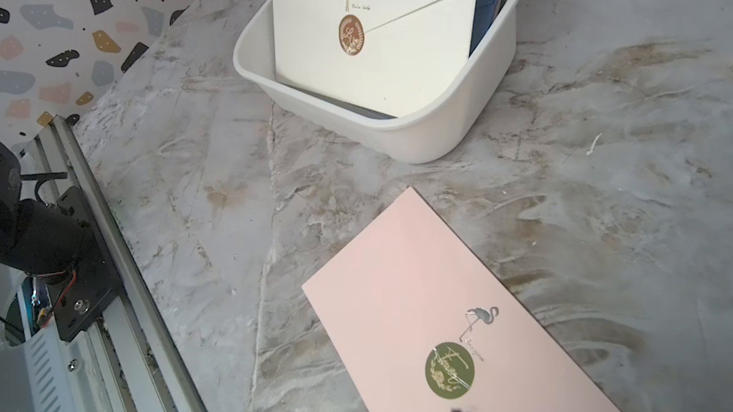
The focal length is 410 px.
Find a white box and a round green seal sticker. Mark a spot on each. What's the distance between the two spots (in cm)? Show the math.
White box: at (419, 136), depth ~ 27.9 cm
Round green seal sticker: at (448, 363), depth ~ 24.5 cm
Gap across the image ~ 13.2 cm
Depth gap = 27.9 - 24.5 = 3.4 cm
Distance = sqrt(gap across the image**2 + depth gap**2) = sqrt(13.2**2 + 3.4**2) = 13.6 cm
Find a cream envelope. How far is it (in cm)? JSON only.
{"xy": [375, 24], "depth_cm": 33.7}
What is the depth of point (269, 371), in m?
0.293
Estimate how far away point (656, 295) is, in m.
0.219
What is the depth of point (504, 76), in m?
0.329
